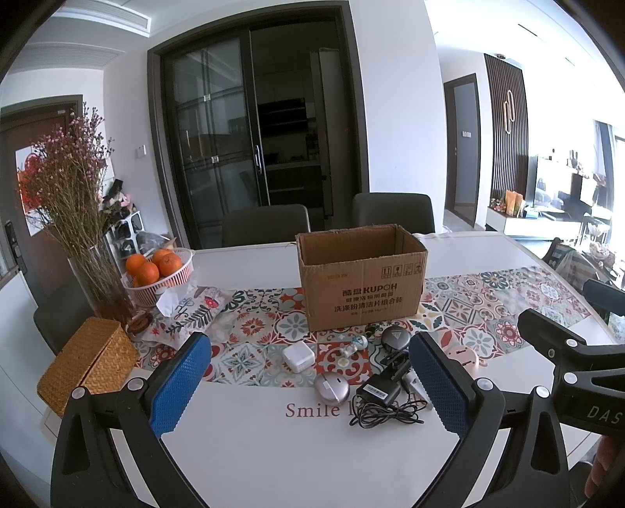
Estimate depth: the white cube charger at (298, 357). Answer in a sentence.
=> It's about 15.0 in away.
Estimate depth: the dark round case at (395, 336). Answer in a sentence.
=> It's about 15.6 in away.
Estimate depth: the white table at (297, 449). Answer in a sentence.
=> It's about 10.2 in away.
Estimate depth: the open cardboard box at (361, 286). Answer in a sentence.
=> It's about 16.5 in away.
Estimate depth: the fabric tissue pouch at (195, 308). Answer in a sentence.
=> It's about 18.6 in away.
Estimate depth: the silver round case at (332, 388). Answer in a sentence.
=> It's about 12.7 in away.
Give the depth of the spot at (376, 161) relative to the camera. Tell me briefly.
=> Somewhere near 57.9 in.
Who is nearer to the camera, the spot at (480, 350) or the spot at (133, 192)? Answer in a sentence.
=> The spot at (480, 350) is nearer.
